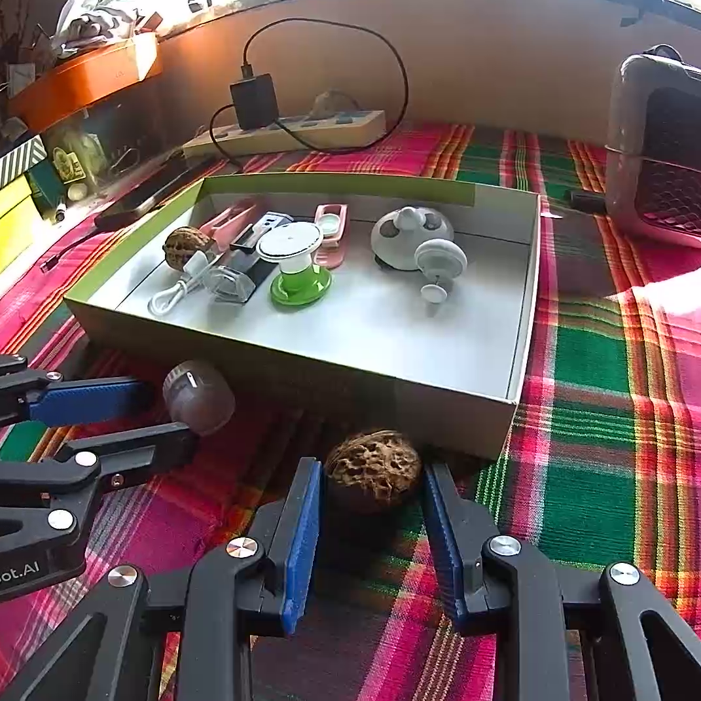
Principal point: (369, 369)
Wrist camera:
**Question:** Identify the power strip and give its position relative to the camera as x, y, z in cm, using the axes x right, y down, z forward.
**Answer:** (-1.8, -24.6, 36.2)

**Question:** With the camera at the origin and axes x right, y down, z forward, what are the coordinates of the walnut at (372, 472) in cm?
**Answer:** (0.1, 2.9, 10.9)

